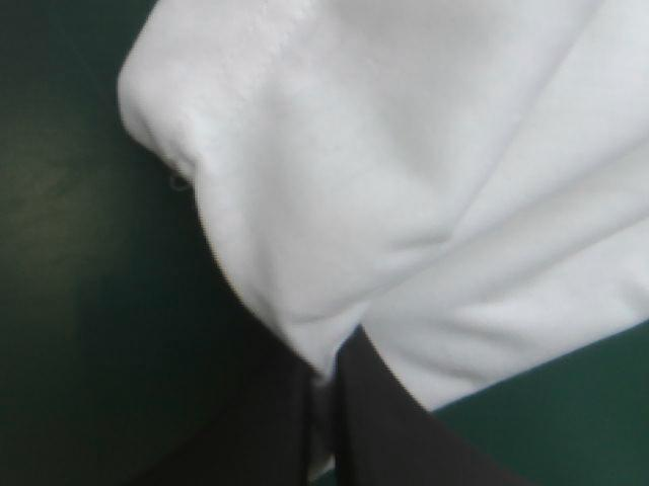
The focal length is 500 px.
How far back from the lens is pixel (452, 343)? roughly 127 mm
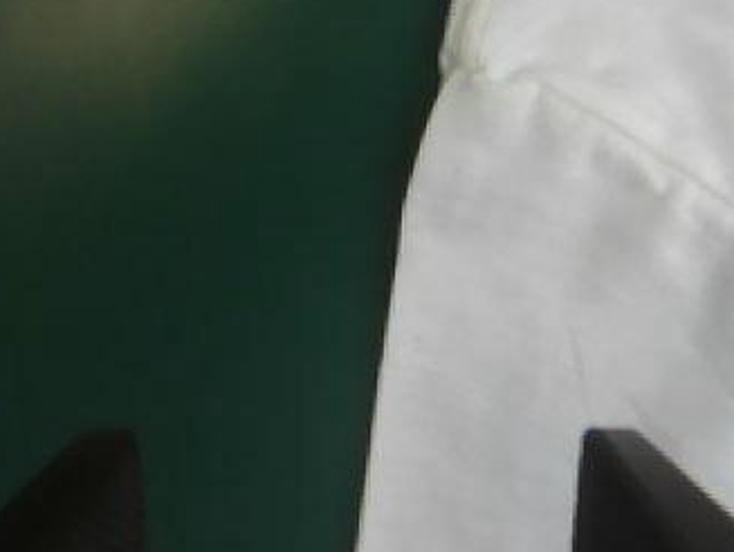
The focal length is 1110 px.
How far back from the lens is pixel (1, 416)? roughly 257 mm
